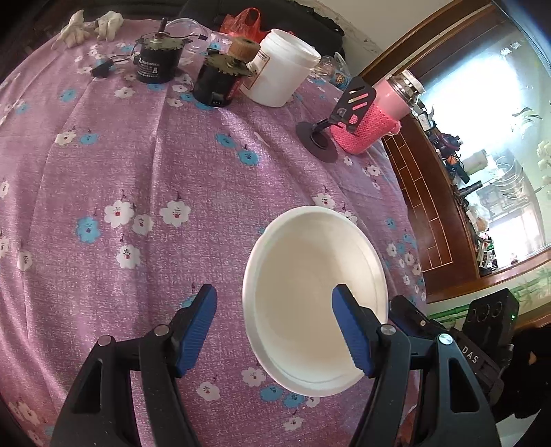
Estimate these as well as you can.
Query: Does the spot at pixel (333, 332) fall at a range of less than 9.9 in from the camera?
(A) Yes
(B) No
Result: (A)
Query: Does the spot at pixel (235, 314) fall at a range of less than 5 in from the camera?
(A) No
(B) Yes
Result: (A)
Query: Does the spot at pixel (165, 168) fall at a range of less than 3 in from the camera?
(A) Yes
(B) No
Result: (B)
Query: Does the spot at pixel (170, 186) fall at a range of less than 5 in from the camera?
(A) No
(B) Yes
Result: (A)
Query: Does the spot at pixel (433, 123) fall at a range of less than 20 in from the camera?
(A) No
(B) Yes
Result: (A)
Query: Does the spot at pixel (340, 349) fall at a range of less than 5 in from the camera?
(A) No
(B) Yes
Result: (A)
